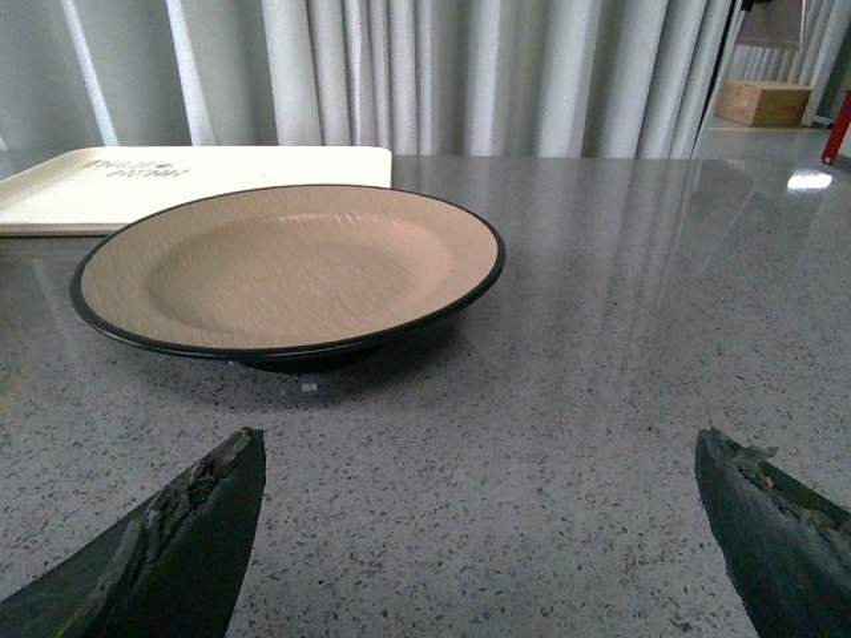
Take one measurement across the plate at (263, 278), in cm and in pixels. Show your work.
True size ≈ 20.8 cm
Edge pixels: (73, 302), (505, 248)
Size in the image = √((505 - 73)² + (302 - 248)²) = 435 px
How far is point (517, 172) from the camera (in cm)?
64.4
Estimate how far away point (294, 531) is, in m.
0.186
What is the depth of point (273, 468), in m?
0.212
